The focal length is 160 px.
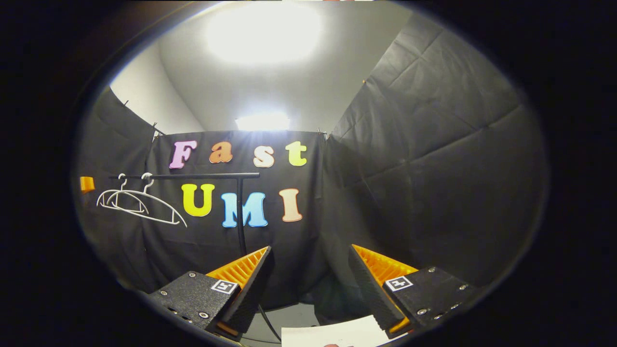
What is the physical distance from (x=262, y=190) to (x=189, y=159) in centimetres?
87.0

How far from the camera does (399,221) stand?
51.5 cm

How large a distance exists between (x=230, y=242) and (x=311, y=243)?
0.675 m

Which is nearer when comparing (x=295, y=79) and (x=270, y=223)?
(x=270, y=223)

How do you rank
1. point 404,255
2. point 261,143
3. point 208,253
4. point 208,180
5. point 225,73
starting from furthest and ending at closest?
1. point 225,73
2. point 261,143
3. point 208,180
4. point 208,253
5. point 404,255

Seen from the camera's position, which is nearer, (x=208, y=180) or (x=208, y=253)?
(x=208, y=253)

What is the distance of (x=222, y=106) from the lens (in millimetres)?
2710

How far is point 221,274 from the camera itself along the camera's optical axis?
82mm

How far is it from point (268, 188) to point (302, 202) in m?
0.329

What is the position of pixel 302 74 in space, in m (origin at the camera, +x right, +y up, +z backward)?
(-0.107, 2.031, -2.115)

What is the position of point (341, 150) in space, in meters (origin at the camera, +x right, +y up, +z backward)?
(0.248, 0.234, -1.142)

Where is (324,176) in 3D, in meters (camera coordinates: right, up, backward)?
(0.138, 0.014, -1.401)

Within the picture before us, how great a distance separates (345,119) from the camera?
107.2 cm

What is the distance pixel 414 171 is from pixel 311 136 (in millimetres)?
1309

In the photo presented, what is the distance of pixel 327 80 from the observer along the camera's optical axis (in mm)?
2290

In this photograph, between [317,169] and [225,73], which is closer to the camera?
[317,169]

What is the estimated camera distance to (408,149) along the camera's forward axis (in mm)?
490

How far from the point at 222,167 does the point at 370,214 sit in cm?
127.6

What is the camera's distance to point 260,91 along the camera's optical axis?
8.095 ft

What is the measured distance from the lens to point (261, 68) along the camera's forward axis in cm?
184.8

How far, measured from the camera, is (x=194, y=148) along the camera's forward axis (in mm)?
1241

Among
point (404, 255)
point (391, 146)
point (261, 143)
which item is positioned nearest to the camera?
point (404, 255)

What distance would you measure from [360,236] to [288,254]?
2.231 feet
